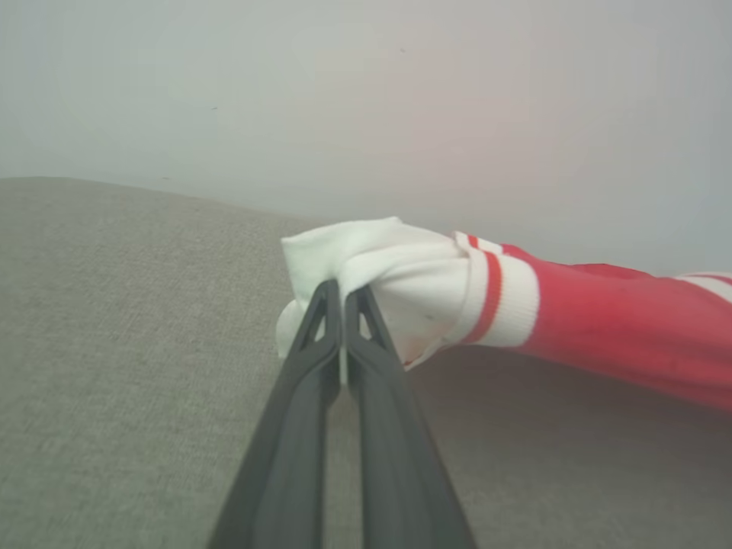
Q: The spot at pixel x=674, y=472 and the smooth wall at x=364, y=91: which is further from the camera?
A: the smooth wall at x=364, y=91
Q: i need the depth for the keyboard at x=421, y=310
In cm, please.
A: The camera can't see the keyboard from here.
